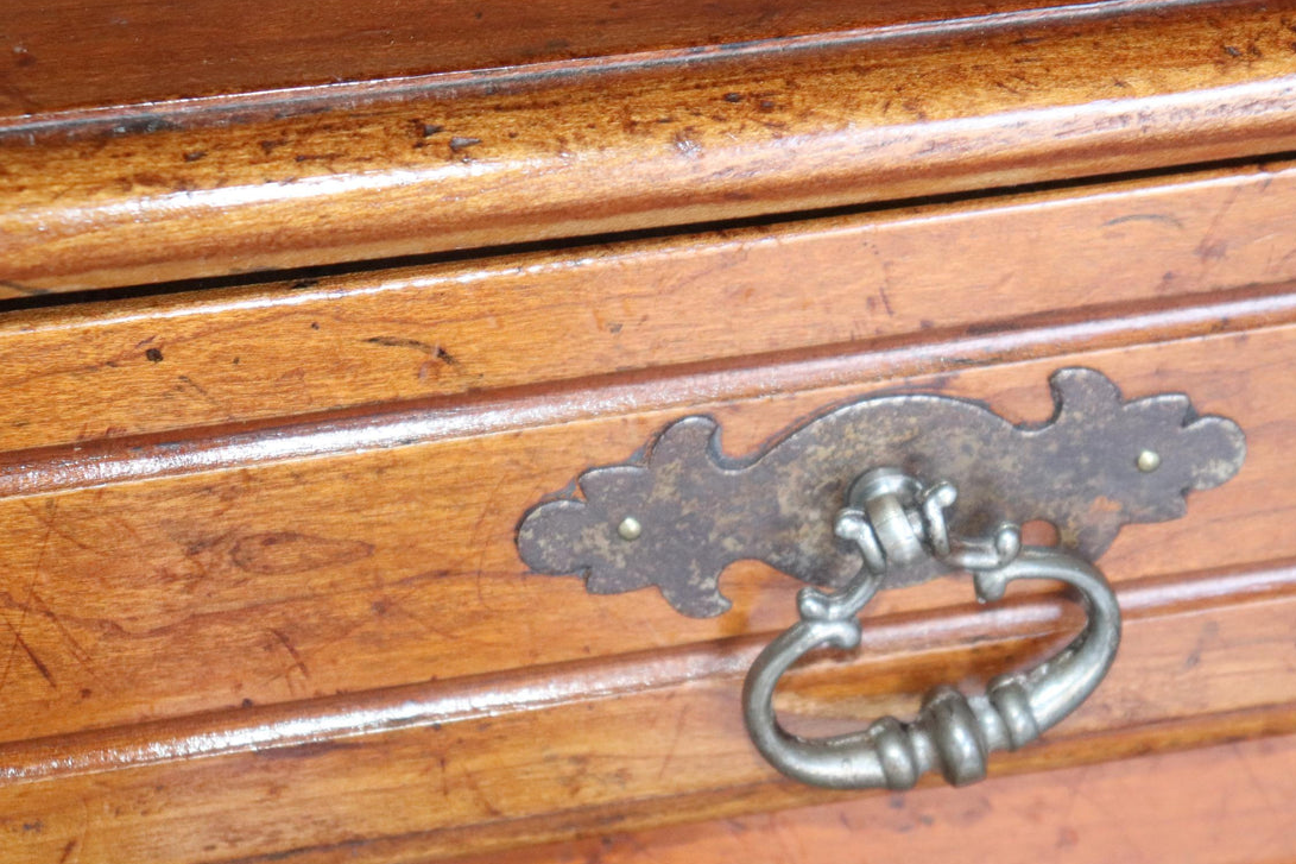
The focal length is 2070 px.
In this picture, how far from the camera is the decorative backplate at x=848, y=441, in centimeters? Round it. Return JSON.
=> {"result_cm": 27}
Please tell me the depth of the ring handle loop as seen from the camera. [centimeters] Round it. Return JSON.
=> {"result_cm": 28}
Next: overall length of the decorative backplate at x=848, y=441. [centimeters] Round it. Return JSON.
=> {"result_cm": 10}
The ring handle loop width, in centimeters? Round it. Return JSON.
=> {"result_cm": 5}
